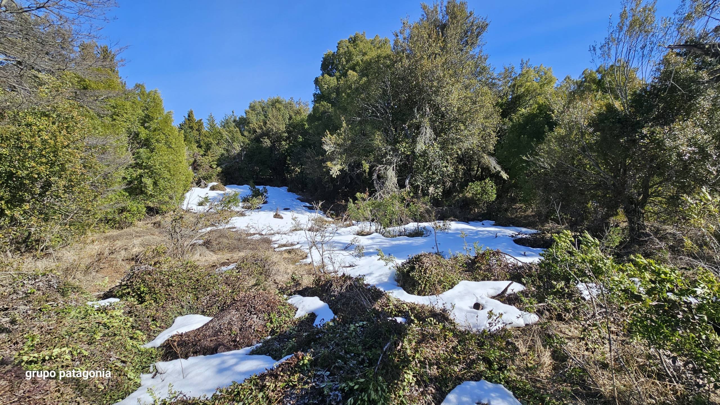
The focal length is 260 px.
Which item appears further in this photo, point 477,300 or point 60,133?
point 60,133

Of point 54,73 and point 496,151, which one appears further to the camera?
point 496,151

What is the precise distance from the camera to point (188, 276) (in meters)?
4.24

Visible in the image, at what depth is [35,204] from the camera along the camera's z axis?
4.89 m

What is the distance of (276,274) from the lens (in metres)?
5.06

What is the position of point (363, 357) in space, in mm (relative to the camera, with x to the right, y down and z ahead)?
(35, 1439, 2406)

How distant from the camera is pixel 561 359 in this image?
2531 millimetres

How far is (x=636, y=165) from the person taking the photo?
5.59 meters

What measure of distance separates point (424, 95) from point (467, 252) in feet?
26.9

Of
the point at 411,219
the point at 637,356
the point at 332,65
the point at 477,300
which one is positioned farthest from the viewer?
the point at 332,65

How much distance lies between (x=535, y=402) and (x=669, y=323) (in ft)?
3.35

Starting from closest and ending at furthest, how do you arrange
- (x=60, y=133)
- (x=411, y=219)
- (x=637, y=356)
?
(x=637, y=356) → (x=60, y=133) → (x=411, y=219)

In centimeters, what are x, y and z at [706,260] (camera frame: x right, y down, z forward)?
(463, 78, 347)

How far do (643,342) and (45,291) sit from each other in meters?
6.03

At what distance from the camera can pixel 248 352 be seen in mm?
2854

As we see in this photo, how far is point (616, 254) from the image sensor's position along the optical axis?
5211mm

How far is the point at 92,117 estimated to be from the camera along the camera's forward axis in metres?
7.38

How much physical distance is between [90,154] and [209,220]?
2.74 m

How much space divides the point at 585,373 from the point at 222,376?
3.16 meters

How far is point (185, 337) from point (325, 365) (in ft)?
6.41

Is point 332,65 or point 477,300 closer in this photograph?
point 477,300

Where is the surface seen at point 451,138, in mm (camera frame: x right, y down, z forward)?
(3889, -2733, 11062)

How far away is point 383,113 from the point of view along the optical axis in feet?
39.2
